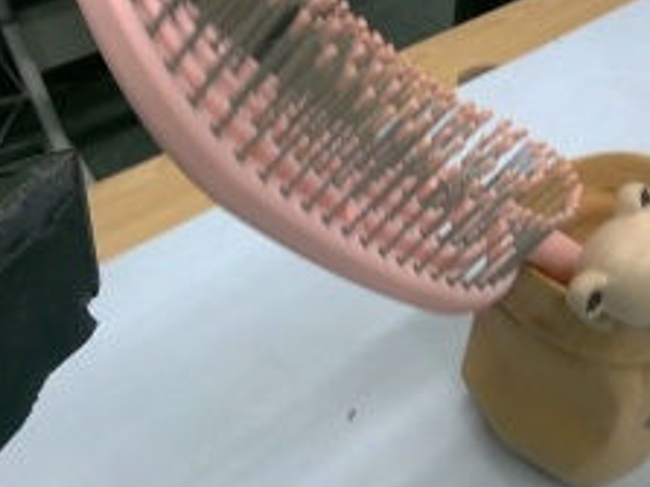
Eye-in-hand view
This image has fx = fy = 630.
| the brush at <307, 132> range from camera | 9.9 cm |
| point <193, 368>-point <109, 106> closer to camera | Point <193, 368> |
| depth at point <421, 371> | 24.7 cm |
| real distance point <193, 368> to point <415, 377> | 8.9 cm |
